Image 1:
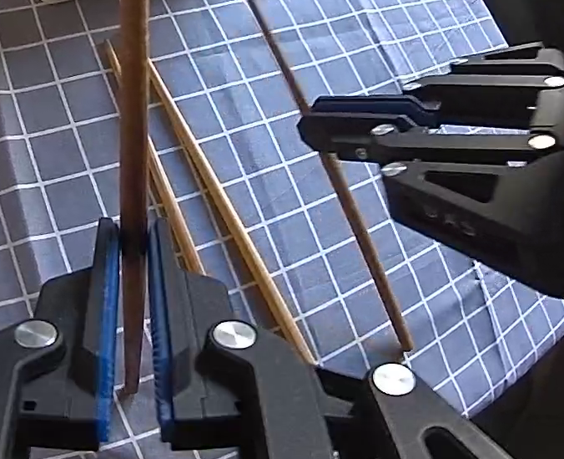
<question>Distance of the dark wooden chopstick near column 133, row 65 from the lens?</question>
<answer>Close to 0.098 metres.</answer>
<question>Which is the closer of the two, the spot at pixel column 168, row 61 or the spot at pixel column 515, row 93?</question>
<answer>The spot at pixel column 515, row 93, by the look of it.</answer>
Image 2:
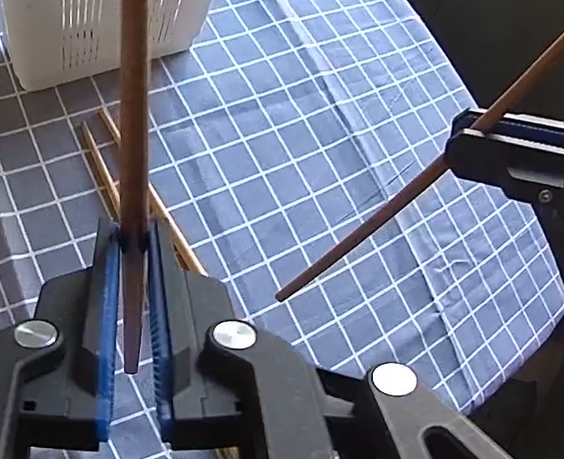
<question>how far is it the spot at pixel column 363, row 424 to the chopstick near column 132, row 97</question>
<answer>It comes to 0.078 metres.</answer>
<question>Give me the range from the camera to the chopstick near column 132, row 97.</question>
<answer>Around 0.101 metres.</answer>
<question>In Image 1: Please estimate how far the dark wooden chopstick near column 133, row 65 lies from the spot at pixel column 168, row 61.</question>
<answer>0.195 metres or so.</answer>
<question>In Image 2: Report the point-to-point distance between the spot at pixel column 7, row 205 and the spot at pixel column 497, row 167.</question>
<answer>I get 0.263 metres.</answer>
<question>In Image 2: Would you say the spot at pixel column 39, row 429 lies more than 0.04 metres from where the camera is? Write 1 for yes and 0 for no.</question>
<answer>1</answer>
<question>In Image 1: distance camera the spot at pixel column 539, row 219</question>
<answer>About 0.134 metres.</answer>
